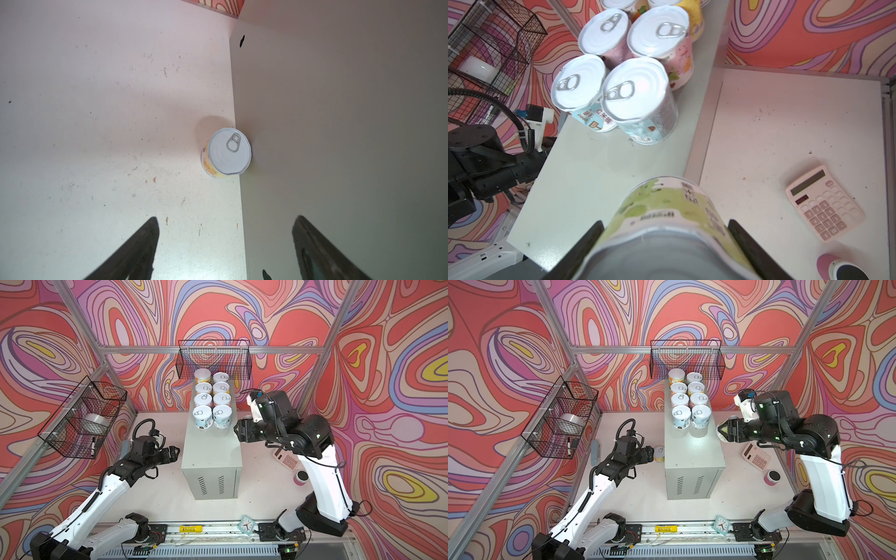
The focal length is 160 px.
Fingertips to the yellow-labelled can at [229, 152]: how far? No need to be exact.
16 centimeters
